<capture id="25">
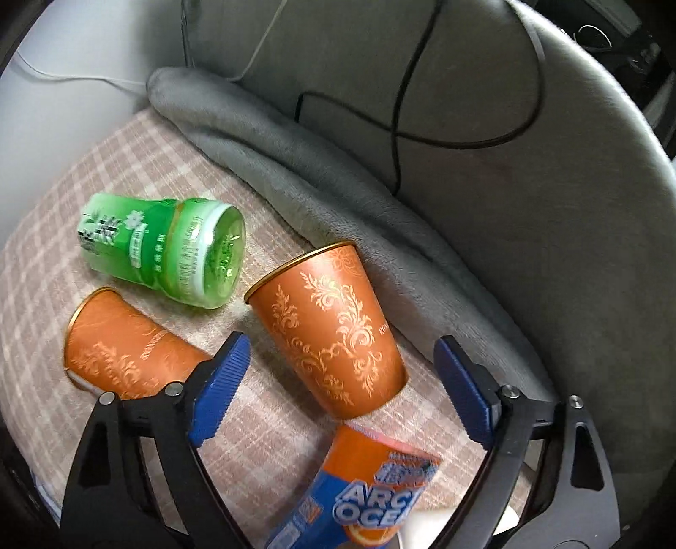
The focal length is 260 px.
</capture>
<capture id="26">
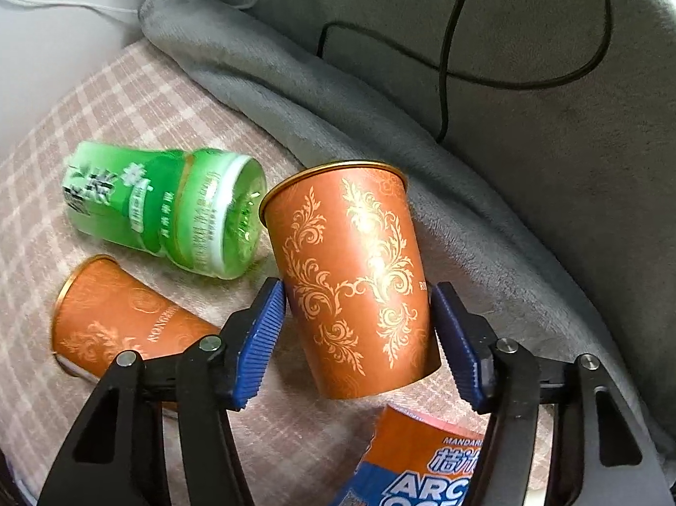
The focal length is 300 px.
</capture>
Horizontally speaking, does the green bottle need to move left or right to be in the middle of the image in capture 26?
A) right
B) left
A
